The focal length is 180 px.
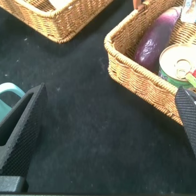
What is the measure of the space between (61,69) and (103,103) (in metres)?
0.11

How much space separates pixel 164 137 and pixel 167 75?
8.6 cm

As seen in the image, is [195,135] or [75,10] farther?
[75,10]

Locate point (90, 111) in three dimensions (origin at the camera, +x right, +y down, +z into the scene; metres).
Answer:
(-0.011, 0.022, 0.277)

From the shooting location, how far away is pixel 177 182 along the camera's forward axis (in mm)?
216

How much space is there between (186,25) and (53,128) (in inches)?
11.75

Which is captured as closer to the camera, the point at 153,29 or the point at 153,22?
the point at 153,29

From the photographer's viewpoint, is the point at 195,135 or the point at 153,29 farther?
the point at 153,29

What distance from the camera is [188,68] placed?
0.798 ft

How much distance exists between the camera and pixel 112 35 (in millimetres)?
253

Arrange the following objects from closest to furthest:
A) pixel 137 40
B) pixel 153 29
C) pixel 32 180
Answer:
1. pixel 32 180
2. pixel 153 29
3. pixel 137 40

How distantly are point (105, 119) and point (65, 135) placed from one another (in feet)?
0.21

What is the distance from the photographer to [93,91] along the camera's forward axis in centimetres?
29.4

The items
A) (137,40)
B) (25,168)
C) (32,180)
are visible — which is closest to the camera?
(25,168)

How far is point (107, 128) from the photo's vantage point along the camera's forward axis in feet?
0.86

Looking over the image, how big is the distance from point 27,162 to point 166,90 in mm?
175

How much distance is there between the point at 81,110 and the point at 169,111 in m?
0.13

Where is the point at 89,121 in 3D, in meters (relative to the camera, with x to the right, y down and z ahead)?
(-0.013, 0.036, 0.270)

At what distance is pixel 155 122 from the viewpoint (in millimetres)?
255

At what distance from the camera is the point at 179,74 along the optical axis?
24.1 cm

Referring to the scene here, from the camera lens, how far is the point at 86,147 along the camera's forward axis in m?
0.25

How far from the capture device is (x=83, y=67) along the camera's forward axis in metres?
0.32

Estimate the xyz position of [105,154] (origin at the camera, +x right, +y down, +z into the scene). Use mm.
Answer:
(11, 78, 245)
